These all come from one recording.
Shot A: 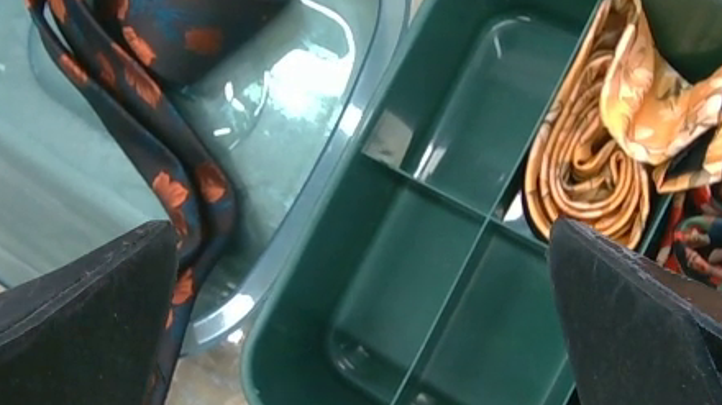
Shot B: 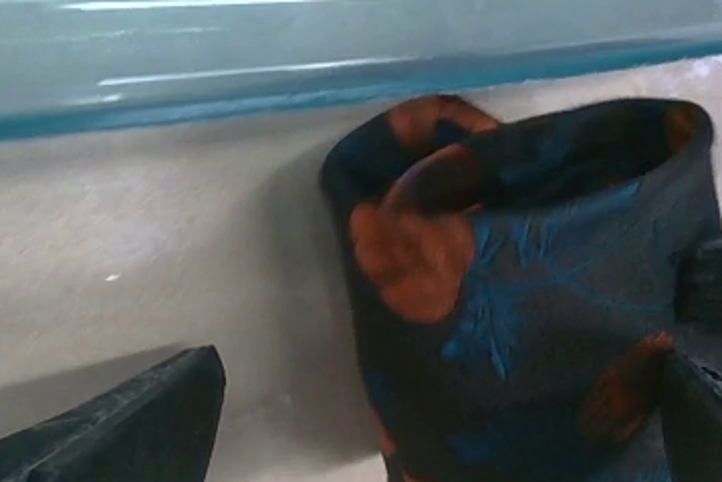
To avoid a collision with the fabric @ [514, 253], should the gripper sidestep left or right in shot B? left
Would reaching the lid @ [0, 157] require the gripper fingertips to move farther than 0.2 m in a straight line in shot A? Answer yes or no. Yes.
